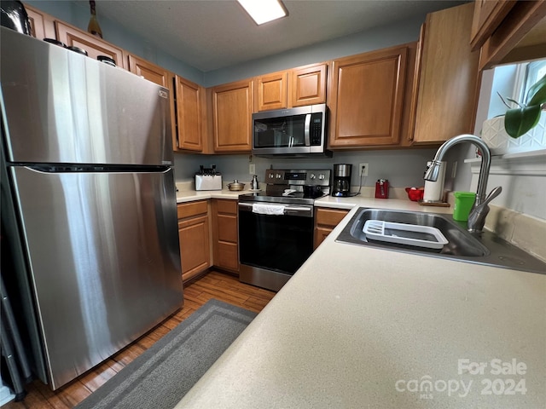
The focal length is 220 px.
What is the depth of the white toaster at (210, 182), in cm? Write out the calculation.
Edges: (194, 182), (222, 182)
Real size ≈ 30.7 cm
Size in pixels = 222 - 194 = 28 px
Depth = focal length * real size / size in pixels = 220 * 30.7 / 28 = 241.2 cm
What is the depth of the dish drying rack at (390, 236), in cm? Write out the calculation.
Edges: (362, 229), (448, 241)
Real size ≈ 37.1 cm
Size in pixels = sqrt((448 - 362)^2 + (241 - 229)^2) = 87 px
Depth = focal length * real size / size in pixels = 220 * 37.1 / 87 = 93.8 cm
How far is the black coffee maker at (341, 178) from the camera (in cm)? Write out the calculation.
Edges: (342, 163), (341, 196)
Real size ≈ 30.8 cm
Size in pixels = sqrt((342 - 341)^2 + (196 - 163)^2) = 33 px
Depth = focal length * real size / size in pixels = 220 * 30.8 / 33 = 205.3 cm
